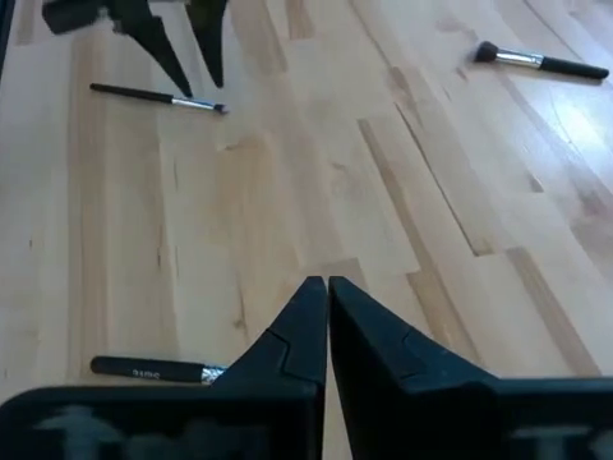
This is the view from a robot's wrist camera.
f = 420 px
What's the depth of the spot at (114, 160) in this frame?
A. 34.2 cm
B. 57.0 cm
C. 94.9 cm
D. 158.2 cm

A

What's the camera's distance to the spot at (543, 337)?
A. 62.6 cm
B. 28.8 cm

B

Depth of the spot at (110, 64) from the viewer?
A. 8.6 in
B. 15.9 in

B

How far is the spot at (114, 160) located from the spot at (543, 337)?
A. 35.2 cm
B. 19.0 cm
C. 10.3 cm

A

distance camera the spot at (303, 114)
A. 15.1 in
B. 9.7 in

A

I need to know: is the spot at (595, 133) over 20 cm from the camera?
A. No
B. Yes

B

